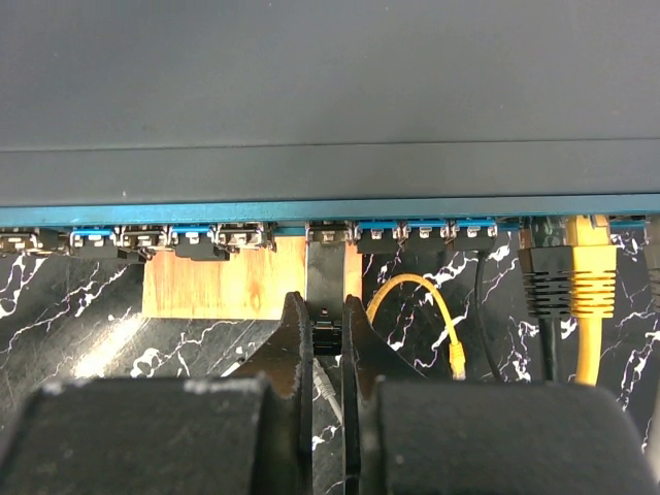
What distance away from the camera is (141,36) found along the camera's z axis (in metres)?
0.12

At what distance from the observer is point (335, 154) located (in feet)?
0.37

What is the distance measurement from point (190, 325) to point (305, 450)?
0.36 meters

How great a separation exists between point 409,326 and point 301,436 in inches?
14.29

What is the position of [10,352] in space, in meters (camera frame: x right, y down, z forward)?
(-0.329, 0.102, 0.406)

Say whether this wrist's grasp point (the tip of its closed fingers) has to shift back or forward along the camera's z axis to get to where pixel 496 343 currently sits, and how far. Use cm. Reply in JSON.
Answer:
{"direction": "forward", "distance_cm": 28.2}

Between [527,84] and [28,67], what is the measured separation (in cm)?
14.5

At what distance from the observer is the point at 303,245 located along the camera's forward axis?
42.1cm

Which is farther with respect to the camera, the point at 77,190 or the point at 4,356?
the point at 4,356

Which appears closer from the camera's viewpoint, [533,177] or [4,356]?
[533,177]

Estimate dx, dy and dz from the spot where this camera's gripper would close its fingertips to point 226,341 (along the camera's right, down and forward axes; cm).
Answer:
(-11.0, 7.4, 26.9)

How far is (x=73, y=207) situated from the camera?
0.363 ft

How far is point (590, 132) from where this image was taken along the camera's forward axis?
0.378ft

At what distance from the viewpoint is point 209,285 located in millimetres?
411

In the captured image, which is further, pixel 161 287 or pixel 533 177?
pixel 161 287

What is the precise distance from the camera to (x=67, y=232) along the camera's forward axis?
122 millimetres

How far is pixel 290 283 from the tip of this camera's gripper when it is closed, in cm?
27.1

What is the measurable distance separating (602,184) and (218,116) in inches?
4.36

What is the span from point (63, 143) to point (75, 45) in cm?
3.0

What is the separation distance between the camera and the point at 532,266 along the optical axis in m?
0.12

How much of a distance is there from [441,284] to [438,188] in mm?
339

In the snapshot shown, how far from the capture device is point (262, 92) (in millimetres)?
116

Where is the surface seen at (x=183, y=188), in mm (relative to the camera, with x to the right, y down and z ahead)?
(-42, -18, 112)

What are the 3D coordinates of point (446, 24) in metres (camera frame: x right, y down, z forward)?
(0.033, -0.068, 0.119)

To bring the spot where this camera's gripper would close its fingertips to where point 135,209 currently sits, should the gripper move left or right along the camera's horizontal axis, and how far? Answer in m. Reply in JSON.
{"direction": "left", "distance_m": 0.053}
